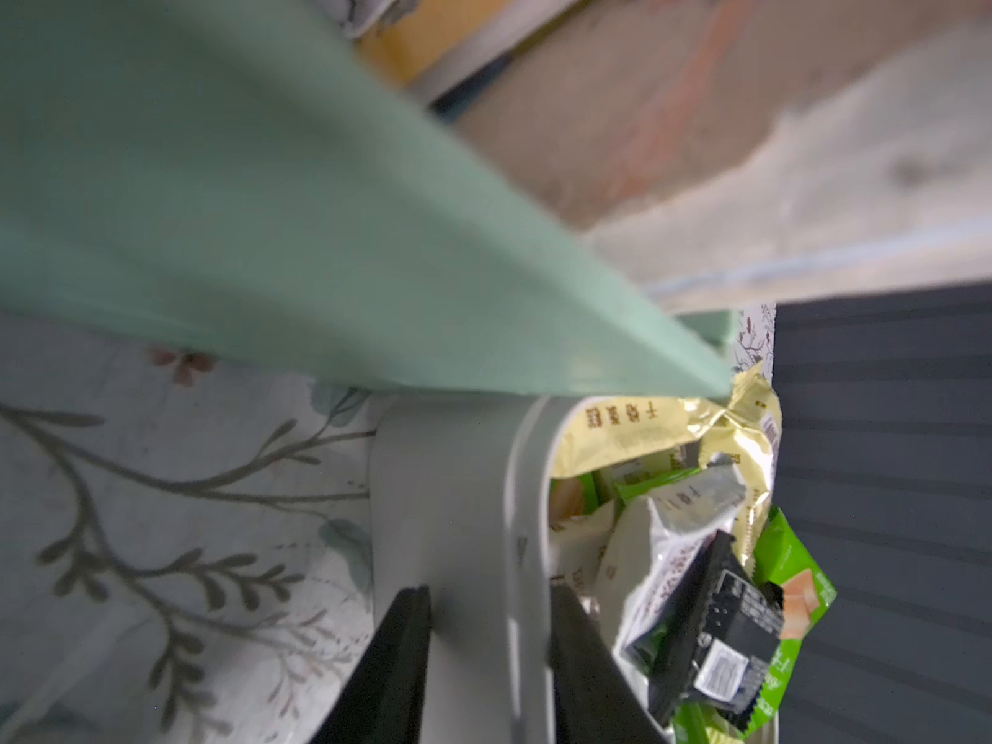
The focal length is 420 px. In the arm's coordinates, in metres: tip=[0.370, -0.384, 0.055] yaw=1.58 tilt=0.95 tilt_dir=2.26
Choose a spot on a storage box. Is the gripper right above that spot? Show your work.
Storage box: at (522, 514)
Where the gripper would land: (394, 569)
Gap right in the picture ≈ -0.006 m (measured parallel to the ground, though from here the point appears right of the landing spot)
Gap up in the picture ≈ 0.023 m
Picture right, in the arm's axes = (cos(yaw), sin(yaw)) = (cos(1.58), sin(1.58)) = (-0.009, 1.000)
Picture up, in the arm's axes = (-sin(yaw), cos(yaw)) = (-1.000, -0.009)
Move = gap right · picture right + gap up · picture up = -0.006 · (-0.009, 1.000) + 0.023 · (-1.000, -0.009) = (-0.023, -0.006) m
New position = tip + move = (0.370, -0.384) + (-0.023, -0.006) = (0.347, -0.390) m
Length of the move = √((-0.023)² + (-0.006)²) = 0.024 m
Lined up (within 0.02 m)? 0.024 ≥ 0.02, so no
